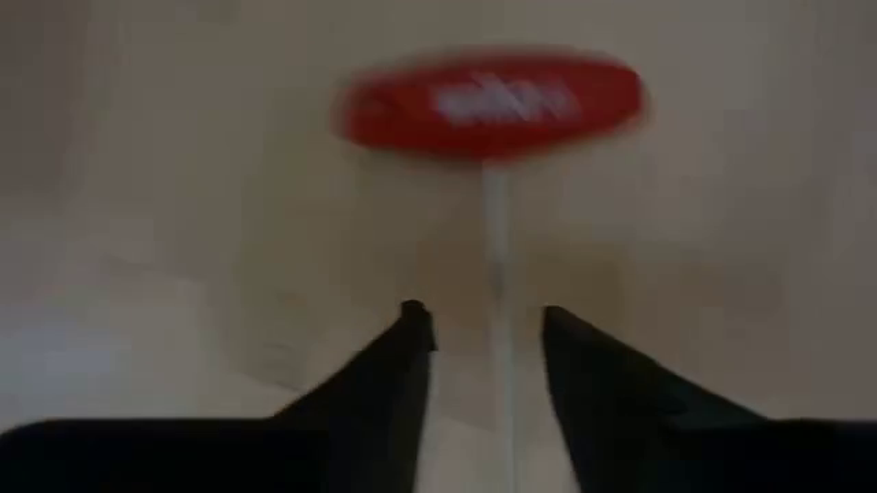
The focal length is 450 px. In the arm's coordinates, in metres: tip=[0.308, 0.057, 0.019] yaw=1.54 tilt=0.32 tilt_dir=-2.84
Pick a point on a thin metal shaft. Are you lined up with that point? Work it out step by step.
Thin metal shaft: at (496, 260)
Spot straight below the gripper: (484, 307)
Gap right in the image ≈ 0.004 m
Gap up in the image ≈ 0.015 m
Image right, in the arm's axes = (cos(yaw), sin(yaw)) = (cos(1.54), sin(1.54)) = (0.031, 1.000)
Image up, in the arm's axes = (-sin(yaw), cos(yaw)) = (-1.000, 0.031)
Move = gap right · image right + gap up · image up = 0.004 · (0.031, 1.000) + 0.015 · (-1.000, 0.031) = (-0.015, 0.004) m
New position = tip + move = (0.308, 0.057) + (-0.015, 0.004) = (0.293, 0.061) m
Length of the move = √((-0.015)² + 0.004²) = 0.016 m
Lined up (within 0.02 m)? 0.016 < 0.02, so yes
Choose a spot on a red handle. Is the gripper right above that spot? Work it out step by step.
Red handle: at (489, 102)
Spot straight below the gripper: (484, 307)
Gap right in the image ≈ 0.001 m
Gap up in the image ≈ 0.058 m
Image right, in the arm's axes = (cos(yaw), sin(yaw)) = (cos(1.54), sin(1.54)) = (0.031, 1.000)
Image up, in the arm's axes = (-sin(yaw), cos(yaw)) = (-1.000, 0.031)
Move = gap right · image right + gap up · image up = 0.001 · (0.031, 1.000) + 0.058 · (-1.000, 0.031) = (-0.058, 0.003) m
New position = tip + move = (0.308, 0.057) + (-0.058, 0.003) = (0.250, 0.060) m
Length of the move = √((-0.058)² + 0.003²) = 0.058 m
Lined up (within 0.02 m)? 0.058 ≥ 0.02, so no
